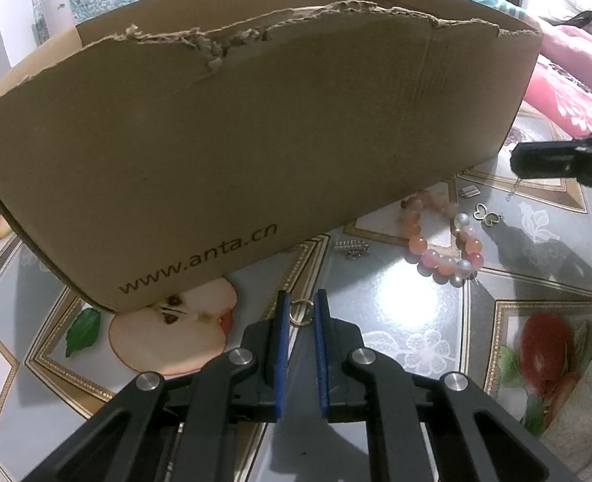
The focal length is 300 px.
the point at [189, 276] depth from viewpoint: 0.131 m.
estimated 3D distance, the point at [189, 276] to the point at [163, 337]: 0.032 m.
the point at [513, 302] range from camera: 0.127 m.
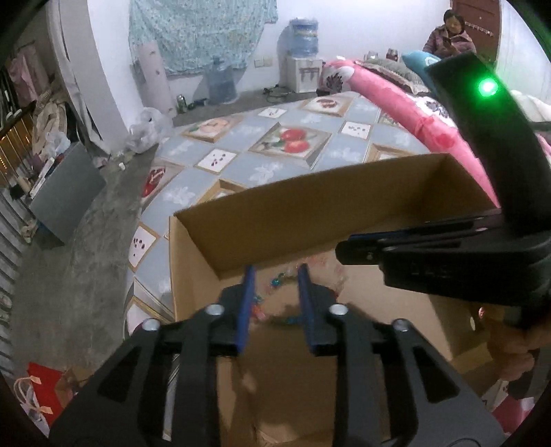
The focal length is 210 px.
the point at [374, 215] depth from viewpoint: 0.237 m.
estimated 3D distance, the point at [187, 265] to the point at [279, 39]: 2.141 m.
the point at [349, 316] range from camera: 0.072 m.
